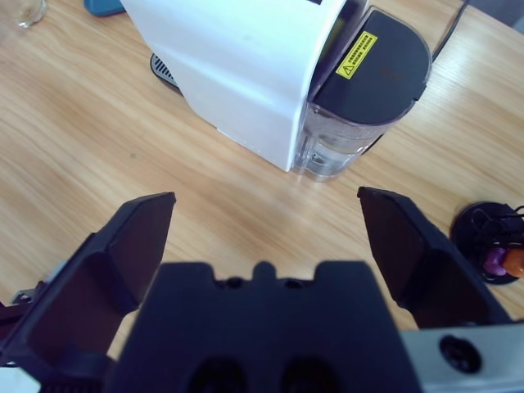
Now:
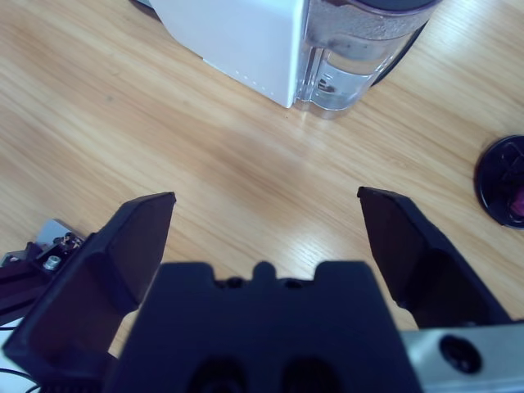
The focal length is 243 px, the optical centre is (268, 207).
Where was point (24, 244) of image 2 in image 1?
[34, 282]
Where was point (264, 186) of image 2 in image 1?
[264, 238]
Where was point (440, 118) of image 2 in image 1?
[416, 185]
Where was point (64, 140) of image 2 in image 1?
[87, 188]
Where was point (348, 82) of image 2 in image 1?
[336, 157]
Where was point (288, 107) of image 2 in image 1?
[287, 171]
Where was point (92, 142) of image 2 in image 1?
[113, 191]
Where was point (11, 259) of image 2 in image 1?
[22, 296]
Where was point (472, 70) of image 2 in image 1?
[443, 146]
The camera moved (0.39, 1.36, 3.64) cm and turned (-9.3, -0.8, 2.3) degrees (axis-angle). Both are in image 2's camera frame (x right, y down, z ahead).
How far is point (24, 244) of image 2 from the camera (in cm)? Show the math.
Same point in image 1: (34, 282)
Lens distortion: too large to triangulate
Depth ~ 31.2 cm
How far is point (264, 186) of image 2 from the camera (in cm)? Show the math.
Same point in image 1: (264, 238)
Lens distortion: small
Without the rotation = (264, 238) rotated by (9.3, 0.8, -2.3) degrees = (268, 198)
Shift in y = 198 - 186 = 12 px
Pixels from centre = 198 - 207 = -9 px
Depth = (focal length * move down - pixels from centre * move ahead) / shift = (243 * 1.36 - (-9) * 3.64) / 12 = (330.48 - (-32.76)) / 12 = 363.24 / 12 = 30.3 cm
